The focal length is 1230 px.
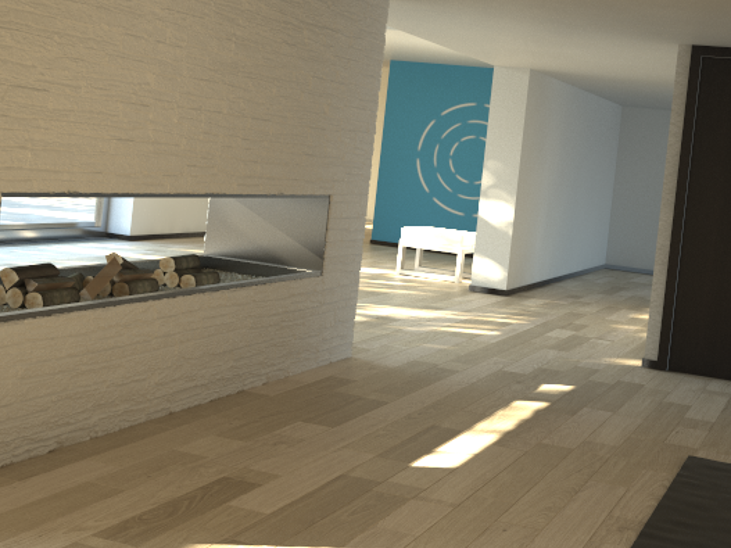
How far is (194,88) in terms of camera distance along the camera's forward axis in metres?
4.78

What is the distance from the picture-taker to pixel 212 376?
5.28 m

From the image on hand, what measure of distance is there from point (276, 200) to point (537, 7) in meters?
1.67

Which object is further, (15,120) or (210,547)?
(15,120)

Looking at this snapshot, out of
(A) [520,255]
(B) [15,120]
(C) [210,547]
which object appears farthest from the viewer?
(A) [520,255]

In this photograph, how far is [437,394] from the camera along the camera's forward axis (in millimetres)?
5950

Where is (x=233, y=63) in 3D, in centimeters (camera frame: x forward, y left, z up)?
(505, 55, 87)

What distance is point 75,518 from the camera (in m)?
3.60

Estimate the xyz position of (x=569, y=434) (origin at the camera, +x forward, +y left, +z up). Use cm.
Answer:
(537, -88, -69)

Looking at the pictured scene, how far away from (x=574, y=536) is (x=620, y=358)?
390 centimetres

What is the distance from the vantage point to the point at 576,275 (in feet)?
43.2

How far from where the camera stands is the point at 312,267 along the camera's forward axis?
6.24 metres

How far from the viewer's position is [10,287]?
4.55 meters

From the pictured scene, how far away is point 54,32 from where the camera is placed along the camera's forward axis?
3922 mm

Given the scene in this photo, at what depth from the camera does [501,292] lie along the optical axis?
10.5 meters

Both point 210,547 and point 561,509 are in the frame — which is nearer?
point 210,547

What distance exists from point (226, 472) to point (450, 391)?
2.02 m

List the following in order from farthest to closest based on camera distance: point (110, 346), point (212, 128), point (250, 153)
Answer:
point (250, 153), point (212, 128), point (110, 346)

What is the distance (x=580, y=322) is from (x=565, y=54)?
203cm

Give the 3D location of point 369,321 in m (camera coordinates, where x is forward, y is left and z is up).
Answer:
(8.18, -0.03, -0.31)

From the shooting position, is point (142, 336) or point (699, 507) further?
point (142, 336)

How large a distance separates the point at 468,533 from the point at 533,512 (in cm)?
38

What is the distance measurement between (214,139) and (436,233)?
6408mm
